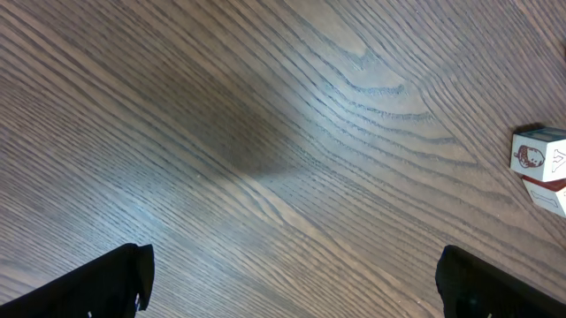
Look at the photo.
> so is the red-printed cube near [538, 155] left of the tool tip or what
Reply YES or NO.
NO
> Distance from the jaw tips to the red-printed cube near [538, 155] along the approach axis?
11.9 centimetres
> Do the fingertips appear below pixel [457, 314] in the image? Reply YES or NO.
NO
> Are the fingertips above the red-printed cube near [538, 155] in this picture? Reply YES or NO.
NO
